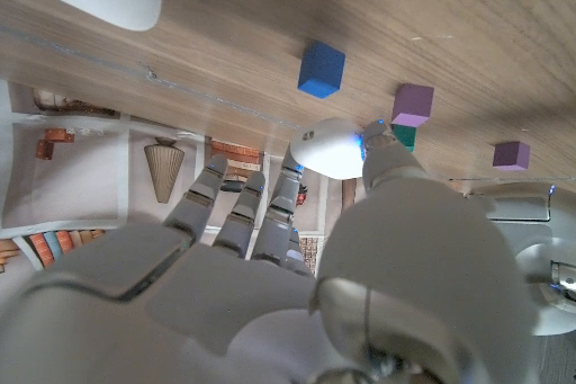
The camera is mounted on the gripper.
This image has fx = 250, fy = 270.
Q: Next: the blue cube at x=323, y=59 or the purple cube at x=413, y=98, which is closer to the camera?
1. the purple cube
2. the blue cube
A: 2
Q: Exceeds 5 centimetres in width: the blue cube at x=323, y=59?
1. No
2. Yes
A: 1
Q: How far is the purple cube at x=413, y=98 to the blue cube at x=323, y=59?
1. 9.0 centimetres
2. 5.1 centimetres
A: 1
